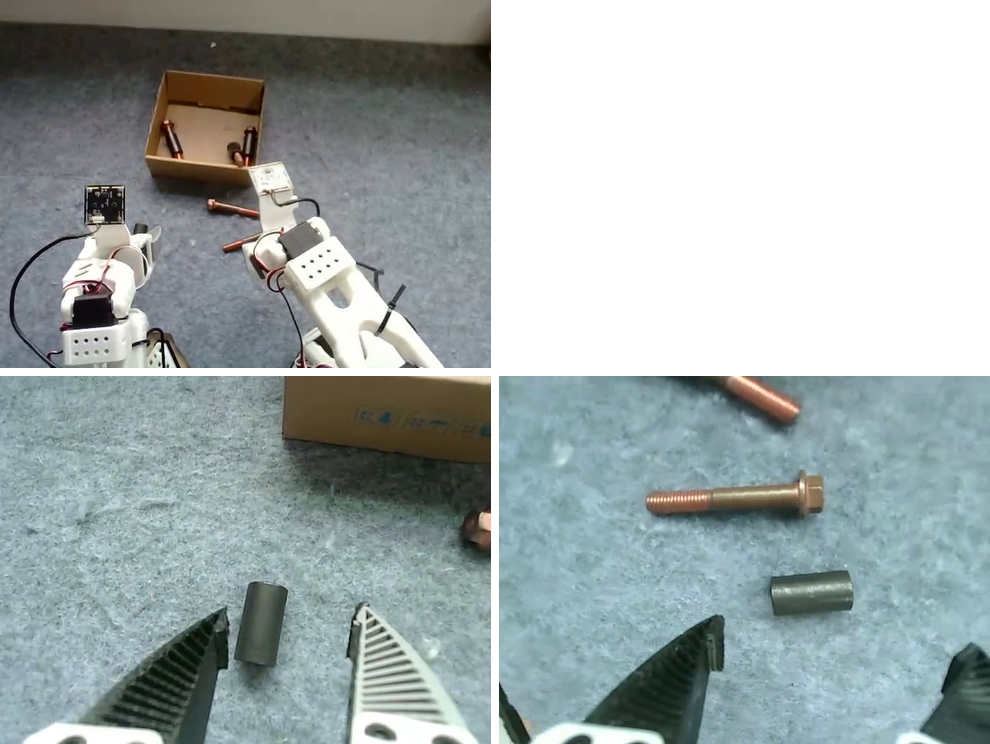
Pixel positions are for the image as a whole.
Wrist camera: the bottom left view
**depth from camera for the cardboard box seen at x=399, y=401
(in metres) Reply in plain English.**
Looking through the camera, the cardboard box seen at x=399, y=401 is about 0.156 metres away.

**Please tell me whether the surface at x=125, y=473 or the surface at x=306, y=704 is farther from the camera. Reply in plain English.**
Between the surface at x=125, y=473 and the surface at x=306, y=704, the more distant from the lens is the surface at x=125, y=473.

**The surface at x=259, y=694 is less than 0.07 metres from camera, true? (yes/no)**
No

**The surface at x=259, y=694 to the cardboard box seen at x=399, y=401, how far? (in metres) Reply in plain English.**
From the surface at x=259, y=694 to the cardboard box seen at x=399, y=401 it is 0.136 metres.

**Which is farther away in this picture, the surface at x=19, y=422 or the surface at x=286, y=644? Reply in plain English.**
Looking at the surface at x=19, y=422 and the surface at x=286, y=644, the one further back is the surface at x=19, y=422.

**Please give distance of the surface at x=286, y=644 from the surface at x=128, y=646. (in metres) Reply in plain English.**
A string stretched from the surface at x=286, y=644 to the surface at x=128, y=646 would measure 0.071 metres.

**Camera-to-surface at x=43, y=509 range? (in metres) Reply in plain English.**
The camera sees the surface at x=43, y=509 at a depth of 0.194 metres.

